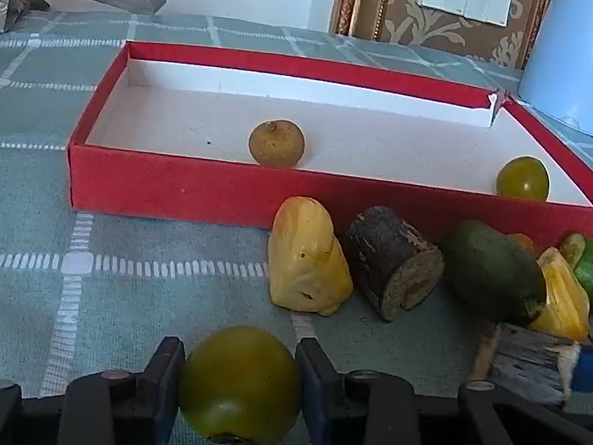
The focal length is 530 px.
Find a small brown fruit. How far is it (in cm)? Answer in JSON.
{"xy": [278, 141], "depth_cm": 27.6}
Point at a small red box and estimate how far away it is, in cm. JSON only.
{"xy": [160, 137], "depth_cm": 30.9}
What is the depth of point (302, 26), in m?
0.810
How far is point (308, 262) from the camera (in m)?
0.193
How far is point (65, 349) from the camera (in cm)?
17.0
